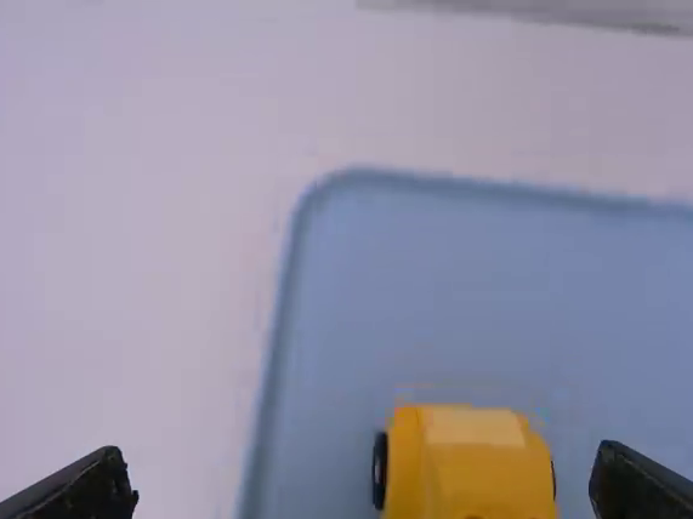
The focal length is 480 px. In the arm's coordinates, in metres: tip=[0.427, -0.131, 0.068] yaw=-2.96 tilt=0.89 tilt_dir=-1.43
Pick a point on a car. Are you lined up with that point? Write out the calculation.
Car: at (476, 497)
Going straight down, the gripper lands at: (348, 494)
Offset right in the picture ≈ 0.035 m
Offset up in the picture ≈ -0.004 m
Picture right, in the arm's axes = (cos(yaw), sin(yaw)) = (cos(-2.96), sin(-2.96)) = (-0.984, -0.181)
Picture up, in the arm's axes = (-sin(yaw), cos(yaw)) = (0.181, -0.984)
Move = offset right · picture right + offset up · picture up = 0.035 · (-0.984, -0.181) + (-0.004) · (0.181, -0.984) = (-0.035, -0.002) m
Goal = tip + move = (0.427, -0.131) + (-0.035, -0.002) = (0.392, -0.133) m
Distance to move = √((-0.035)² + (-0.002)²) = 0.035 m
Lined up (within 0.02 m)? 0.035 ≥ 0.02, so no
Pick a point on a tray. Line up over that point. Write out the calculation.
Tray: at (454, 279)
Going straight down, the gripper lands at: (348, 494)
Offset right in the picture ≈ 0.050 m
Offset up in the picture ≈ 0.095 m
Picture right, in the arm's axes = (cos(yaw), sin(yaw)) = (cos(-2.96), sin(-2.96)) = (-0.984, -0.181)
Picture up, in the arm's axes = (-sin(yaw), cos(yaw)) = (0.181, -0.984)
Move = offset right · picture right + offset up · picture up = 0.050 · (-0.984, -0.181) + 0.095 · (0.181, -0.984) = (-0.032, -0.103) m
Goal = tip + move = (0.427, -0.131) + (-0.032, -0.103) = (0.395, -0.234) m
Distance to move = √((-0.032)² + (-0.103)²) = 0.108 m
Lined up before moving (within 0.02 m)? 0.108 ≥ 0.02, so no
